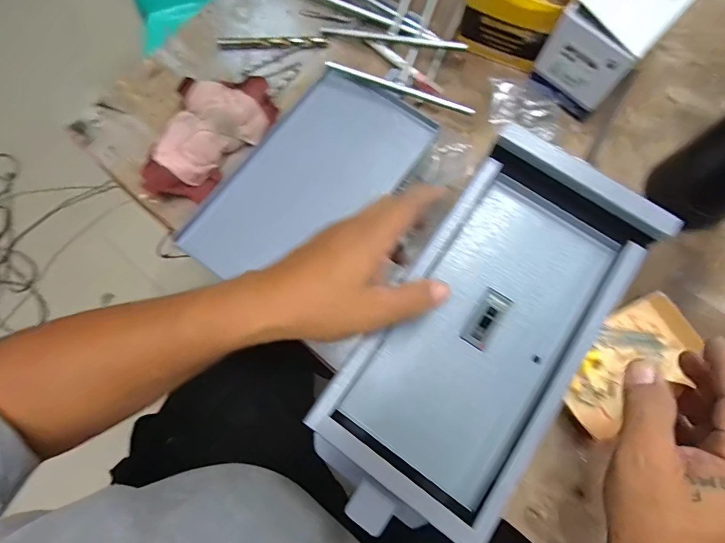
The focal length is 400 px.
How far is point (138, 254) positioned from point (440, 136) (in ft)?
3.880

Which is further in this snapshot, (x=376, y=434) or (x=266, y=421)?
(x=266, y=421)

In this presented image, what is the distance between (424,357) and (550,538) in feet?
0.710

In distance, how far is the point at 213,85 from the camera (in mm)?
453

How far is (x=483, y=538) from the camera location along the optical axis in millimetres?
278

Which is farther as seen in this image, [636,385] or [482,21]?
[482,21]

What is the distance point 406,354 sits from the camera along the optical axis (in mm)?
327

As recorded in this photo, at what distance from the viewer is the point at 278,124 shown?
470 mm

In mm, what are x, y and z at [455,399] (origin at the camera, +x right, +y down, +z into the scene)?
(74, 103, 322)

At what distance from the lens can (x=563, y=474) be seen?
14.89 inches

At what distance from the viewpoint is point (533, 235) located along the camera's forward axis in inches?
14.19

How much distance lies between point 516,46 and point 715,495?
0.465 meters

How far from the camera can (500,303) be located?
1.119 feet

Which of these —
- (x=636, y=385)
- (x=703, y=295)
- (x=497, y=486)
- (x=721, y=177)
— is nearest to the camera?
(x=636, y=385)

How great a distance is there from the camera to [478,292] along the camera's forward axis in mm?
345

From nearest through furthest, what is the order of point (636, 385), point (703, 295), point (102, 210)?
point (636, 385) < point (703, 295) < point (102, 210)

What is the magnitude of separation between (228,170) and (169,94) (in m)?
0.124

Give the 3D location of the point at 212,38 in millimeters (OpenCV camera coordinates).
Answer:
(-194, -302, 520)

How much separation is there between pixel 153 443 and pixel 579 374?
513 mm

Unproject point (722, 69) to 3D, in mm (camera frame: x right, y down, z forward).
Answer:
(439, -246, 491)

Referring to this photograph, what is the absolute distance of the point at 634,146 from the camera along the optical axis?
1.556 ft

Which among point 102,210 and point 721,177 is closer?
point 721,177

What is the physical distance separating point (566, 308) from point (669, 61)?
1.316 ft
